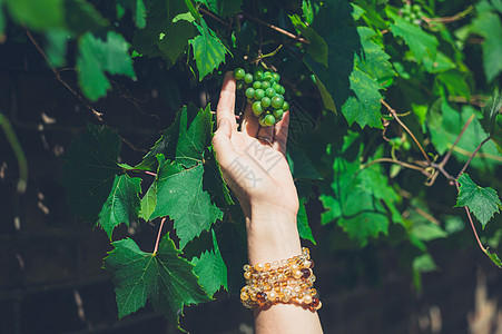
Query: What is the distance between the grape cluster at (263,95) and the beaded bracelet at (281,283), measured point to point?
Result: Best guess: 17.9 centimeters.
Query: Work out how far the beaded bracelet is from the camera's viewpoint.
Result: 63.1 centimeters, roughly.
